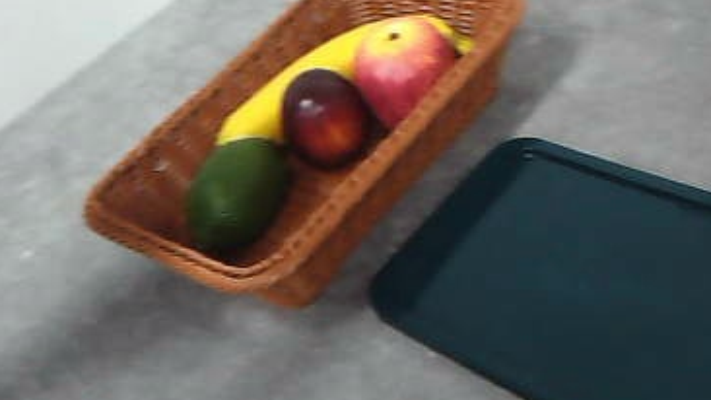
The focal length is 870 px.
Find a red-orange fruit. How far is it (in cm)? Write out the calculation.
Position in the image: (405, 70)
Endpoints: (364, 100), (436, 27)
Size in the image = sqrt((436 - 364)**2 + (100 - 27)**2) = 103 px
Real size ~ 6.8 cm
Depth = focal length * real size / size in the image = 870 * 6.8 / 103 = 57.4 cm
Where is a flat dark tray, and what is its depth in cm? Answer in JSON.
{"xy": [647, 313], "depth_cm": 46.0}
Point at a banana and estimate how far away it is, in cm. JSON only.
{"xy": [278, 98], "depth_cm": 60.8}
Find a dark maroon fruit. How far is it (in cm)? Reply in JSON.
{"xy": [321, 117], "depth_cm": 56.7}
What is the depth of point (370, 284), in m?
0.529
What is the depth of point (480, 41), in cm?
56.7
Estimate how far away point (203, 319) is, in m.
0.555
